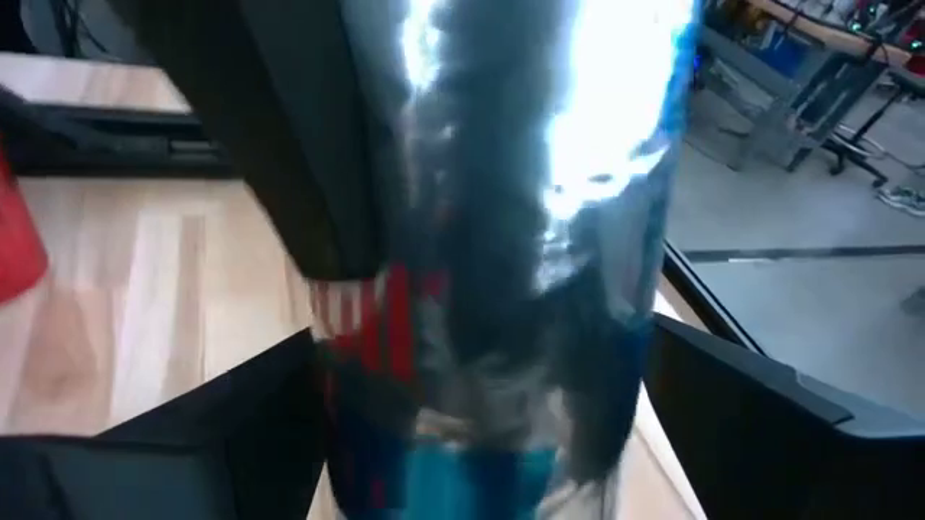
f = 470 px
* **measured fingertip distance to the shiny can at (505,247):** 5.9 cm
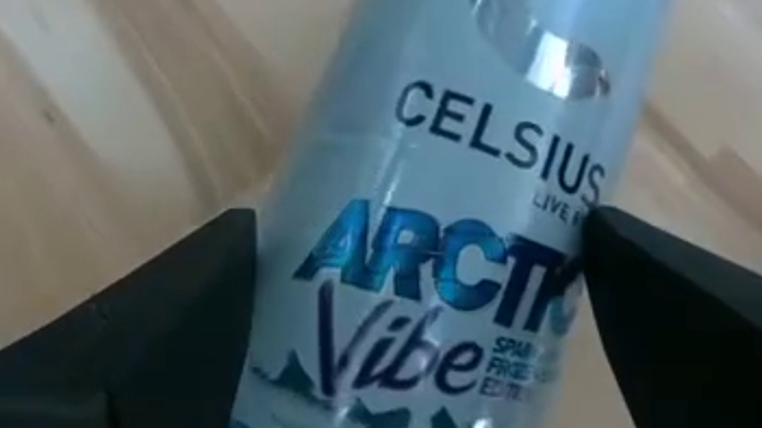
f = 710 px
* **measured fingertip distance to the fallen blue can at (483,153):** 2.0 cm
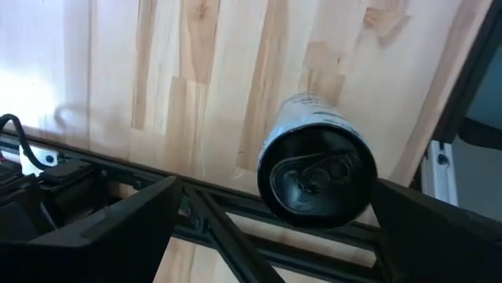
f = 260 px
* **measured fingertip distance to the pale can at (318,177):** 2.1 cm
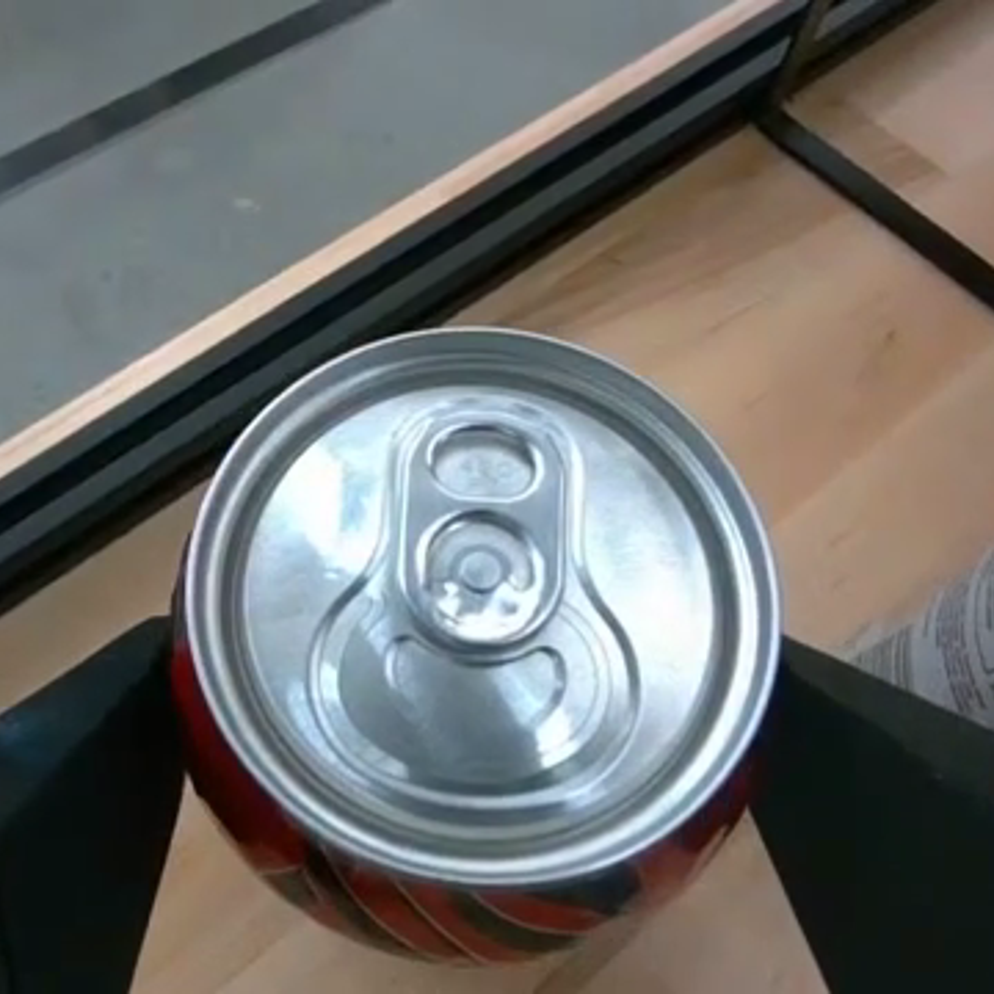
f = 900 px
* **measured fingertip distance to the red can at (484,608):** 3.5 cm
